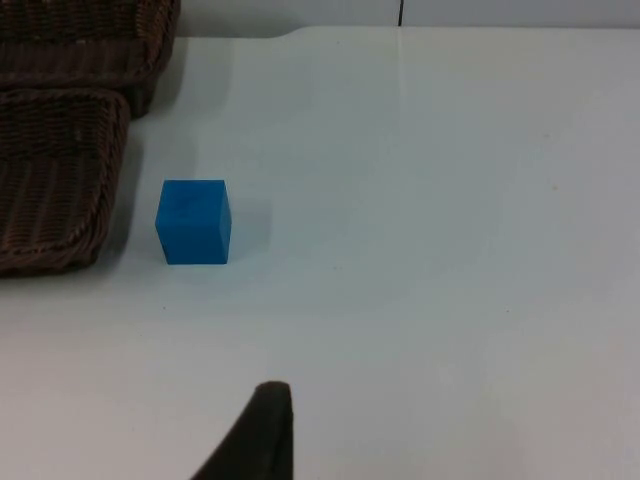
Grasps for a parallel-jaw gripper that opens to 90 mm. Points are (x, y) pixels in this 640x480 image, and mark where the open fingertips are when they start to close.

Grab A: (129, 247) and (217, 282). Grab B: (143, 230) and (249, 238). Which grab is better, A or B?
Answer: B

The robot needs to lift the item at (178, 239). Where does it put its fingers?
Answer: [[152, 218], [241, 246]]

